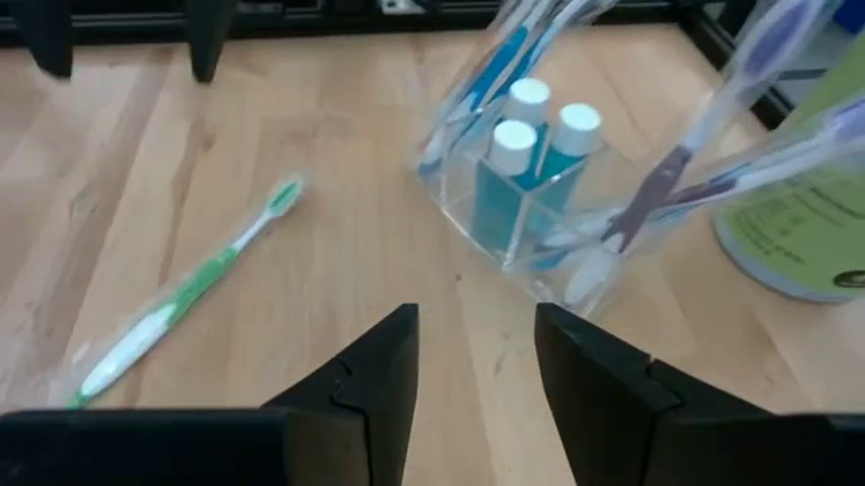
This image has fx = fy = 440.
Measure the sideways offset of the toothbrush located at [160, 319] from the jaws. Answer in mm. Answer in JSON. Positive means right.
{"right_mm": -174}
Would the hand remain short of the toothbrush located at [160, 319] following a 61 mm forward move along its axis? Answer in JSON.
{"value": true}
